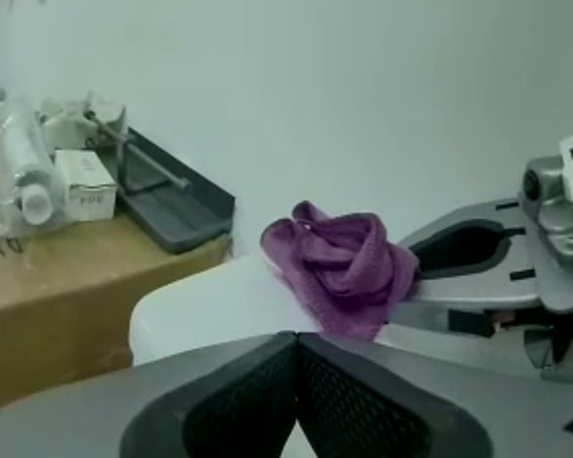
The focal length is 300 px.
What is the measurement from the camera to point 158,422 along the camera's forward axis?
0.191ft

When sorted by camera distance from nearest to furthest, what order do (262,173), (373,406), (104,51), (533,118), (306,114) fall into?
(373,406)
(533,118)
(306,114)
(262,173)
(104,51)

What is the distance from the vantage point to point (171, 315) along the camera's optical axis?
0.178m

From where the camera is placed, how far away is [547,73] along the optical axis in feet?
0.628

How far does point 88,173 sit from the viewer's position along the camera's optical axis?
35.2 centimetres

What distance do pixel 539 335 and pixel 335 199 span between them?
223 millimetres

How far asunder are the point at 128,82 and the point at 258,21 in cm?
32.7

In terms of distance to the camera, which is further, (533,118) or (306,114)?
(306,114)

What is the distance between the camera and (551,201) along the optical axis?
13.4 centimetres

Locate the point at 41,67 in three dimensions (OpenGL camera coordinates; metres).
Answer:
(-0.904, 0.555, -0.847)

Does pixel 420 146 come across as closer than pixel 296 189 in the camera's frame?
Yes

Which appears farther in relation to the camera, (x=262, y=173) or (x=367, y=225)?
(x=262, y=173)

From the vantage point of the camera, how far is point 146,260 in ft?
1.082

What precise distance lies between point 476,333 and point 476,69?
0.222m

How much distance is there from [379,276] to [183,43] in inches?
18.17

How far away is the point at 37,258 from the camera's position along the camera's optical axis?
0.263m

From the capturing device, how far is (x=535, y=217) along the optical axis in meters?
0.150

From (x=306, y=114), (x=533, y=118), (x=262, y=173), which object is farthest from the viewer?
(x=262, y=173)

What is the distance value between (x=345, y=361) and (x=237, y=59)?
0.388 m

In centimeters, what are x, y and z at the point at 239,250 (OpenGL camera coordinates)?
(-6.3, -2.9, -41.6)

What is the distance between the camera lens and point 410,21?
244mm

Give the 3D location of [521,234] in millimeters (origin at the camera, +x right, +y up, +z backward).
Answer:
(141, -7, -158)

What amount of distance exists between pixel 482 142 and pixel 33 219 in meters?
0.451
